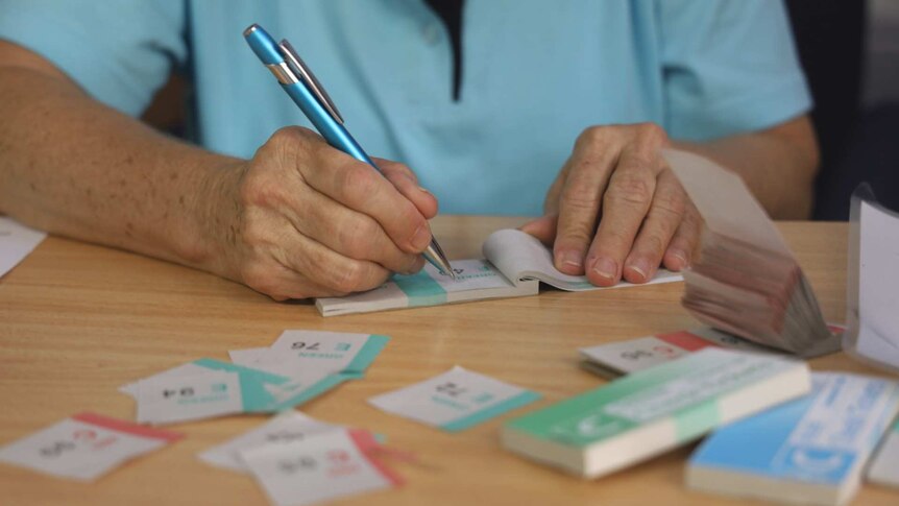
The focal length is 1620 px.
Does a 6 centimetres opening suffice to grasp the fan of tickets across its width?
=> yes
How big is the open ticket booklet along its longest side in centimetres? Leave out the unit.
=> 16.1
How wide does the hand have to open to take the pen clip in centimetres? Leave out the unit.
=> 0.5
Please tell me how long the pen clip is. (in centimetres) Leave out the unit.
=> 4.5
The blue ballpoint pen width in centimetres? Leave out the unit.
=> 1.3
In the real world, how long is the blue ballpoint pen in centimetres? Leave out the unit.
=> 14.1
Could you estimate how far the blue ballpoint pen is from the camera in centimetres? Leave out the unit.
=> 70.6
